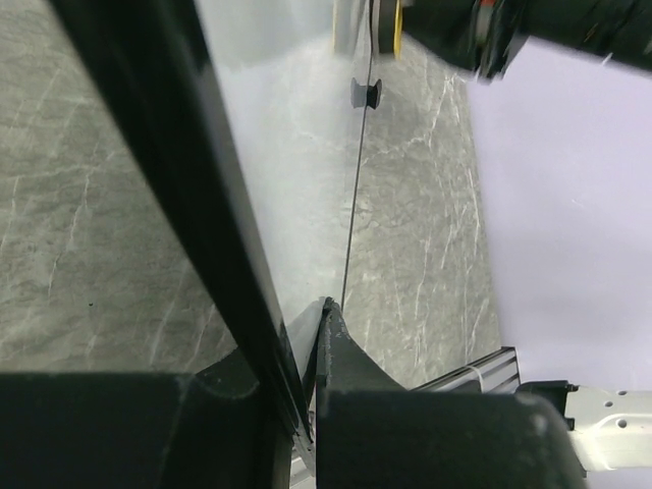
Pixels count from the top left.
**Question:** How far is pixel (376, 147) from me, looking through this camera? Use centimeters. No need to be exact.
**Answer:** Pixel (376, 147) sits about 47 centimeters away.

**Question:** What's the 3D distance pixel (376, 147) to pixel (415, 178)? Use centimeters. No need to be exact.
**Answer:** The distance is about 9 centimeters.

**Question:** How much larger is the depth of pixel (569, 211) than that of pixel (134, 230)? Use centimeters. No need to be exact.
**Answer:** About 41 centimeters.

